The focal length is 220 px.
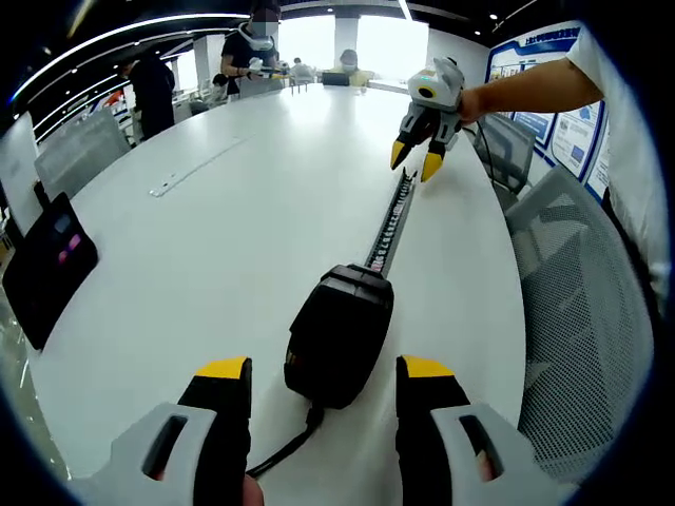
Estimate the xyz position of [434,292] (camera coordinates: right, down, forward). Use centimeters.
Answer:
(10.6, 3.7, 21.4)

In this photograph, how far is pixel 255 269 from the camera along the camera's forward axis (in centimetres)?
22.4

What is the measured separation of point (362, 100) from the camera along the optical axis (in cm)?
95.1

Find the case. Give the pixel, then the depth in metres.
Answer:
[340,332], 0.097 metres

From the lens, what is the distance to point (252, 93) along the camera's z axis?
111.6 centimetres

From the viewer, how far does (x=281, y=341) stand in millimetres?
177

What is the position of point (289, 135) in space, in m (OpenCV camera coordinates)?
(-0.106, -0.305, 0.499)

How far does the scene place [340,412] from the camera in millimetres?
139

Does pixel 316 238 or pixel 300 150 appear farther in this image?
pixel 300 150

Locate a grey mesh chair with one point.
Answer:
(591, 275)

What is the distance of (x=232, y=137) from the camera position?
1.669 feet

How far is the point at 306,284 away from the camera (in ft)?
0.707

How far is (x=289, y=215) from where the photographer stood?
0.926 feet

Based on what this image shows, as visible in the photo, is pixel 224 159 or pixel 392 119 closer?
pixel 224 159

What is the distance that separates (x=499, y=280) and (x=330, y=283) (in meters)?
0.242

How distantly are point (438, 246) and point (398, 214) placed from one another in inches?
2.61

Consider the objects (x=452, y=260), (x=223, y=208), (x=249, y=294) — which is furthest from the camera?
(x=223, y=208)

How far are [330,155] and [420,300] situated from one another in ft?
1.102

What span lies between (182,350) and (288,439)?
121mm
